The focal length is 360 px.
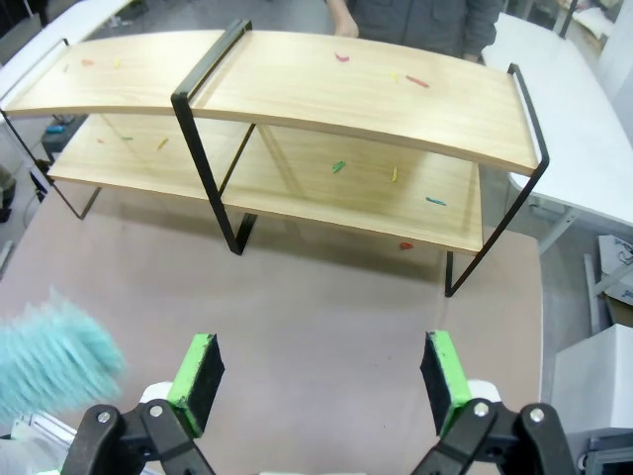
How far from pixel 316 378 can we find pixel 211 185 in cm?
34.0

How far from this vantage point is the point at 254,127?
61.0 cm

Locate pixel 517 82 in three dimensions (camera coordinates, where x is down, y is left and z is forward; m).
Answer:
(-0.222, -0.276, 0.402)

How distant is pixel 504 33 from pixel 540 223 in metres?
0.89

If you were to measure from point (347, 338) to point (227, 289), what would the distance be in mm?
229

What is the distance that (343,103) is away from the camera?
367mm

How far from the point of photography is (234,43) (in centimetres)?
43.0

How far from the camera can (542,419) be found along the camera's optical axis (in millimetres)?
74

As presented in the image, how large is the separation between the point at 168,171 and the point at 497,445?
59.3cm

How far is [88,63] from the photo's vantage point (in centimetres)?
45.3

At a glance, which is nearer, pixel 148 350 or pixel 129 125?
pixel 148 350

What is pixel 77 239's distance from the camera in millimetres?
679

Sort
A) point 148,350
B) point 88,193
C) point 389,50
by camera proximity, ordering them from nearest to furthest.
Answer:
point 389,50, point 148,350, point 88,193

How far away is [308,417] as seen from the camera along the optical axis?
0.52 meters

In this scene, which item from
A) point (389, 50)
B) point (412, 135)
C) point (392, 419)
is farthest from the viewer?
point (392, 419)

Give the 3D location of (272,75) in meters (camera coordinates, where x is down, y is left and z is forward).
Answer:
(-0.202, 0.053, 0.394)

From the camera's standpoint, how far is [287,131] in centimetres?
60.3

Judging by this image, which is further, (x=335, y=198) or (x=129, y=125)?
(x=129, y=125)

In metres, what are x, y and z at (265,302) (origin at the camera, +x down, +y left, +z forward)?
(0.101, 0.090, 0.615)

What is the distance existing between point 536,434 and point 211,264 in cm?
63.5

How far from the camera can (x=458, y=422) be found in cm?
8.1

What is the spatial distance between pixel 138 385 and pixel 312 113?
0.52m

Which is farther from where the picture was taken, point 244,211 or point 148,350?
point 148,350
